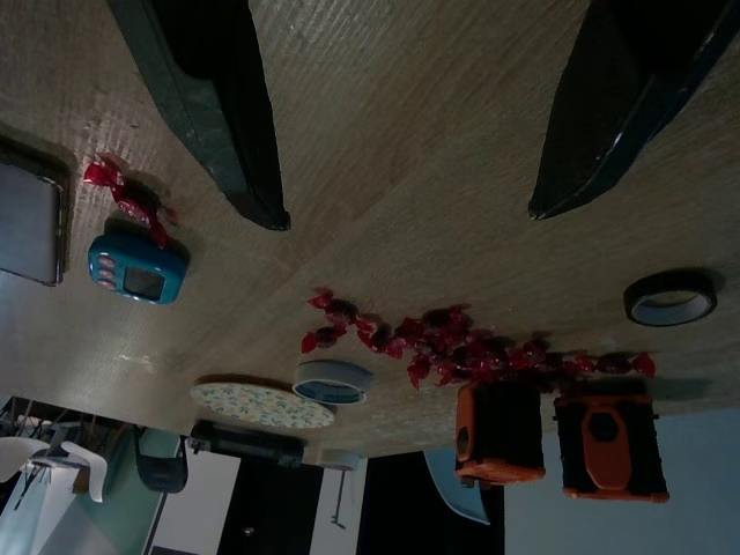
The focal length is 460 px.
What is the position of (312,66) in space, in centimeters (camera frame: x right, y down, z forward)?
(-2.1, -8.0, 17.0)

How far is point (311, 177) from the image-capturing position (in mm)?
223

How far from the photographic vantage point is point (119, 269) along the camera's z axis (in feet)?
0.964

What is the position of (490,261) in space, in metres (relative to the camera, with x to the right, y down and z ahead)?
(0.070, -0.012, 0.269)

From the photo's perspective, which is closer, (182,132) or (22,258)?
(182,132)

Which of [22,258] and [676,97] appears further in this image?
[22,258]

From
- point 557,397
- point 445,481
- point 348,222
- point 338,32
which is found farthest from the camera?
point 445,481

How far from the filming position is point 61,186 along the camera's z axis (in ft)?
0.799

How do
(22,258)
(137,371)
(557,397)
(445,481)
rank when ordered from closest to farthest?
(22,258), (557,397), (137,371), (445,481)

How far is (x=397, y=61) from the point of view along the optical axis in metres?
0.165

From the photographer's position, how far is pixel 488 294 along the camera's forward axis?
0.302 m

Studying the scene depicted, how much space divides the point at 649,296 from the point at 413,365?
20.2 cm

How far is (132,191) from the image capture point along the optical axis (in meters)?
0.247

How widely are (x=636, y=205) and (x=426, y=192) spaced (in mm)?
98

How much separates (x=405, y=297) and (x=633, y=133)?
0.813 feet

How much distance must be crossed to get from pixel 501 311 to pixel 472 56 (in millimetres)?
197

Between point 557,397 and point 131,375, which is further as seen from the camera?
point 131,375

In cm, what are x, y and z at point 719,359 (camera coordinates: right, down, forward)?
(26.5, 5.8, 34.8)

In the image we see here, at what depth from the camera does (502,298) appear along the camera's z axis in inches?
12.00

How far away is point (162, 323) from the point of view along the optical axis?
412mm

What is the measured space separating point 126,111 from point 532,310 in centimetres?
26.2

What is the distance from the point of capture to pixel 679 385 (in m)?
0.402

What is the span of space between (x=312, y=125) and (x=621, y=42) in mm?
141
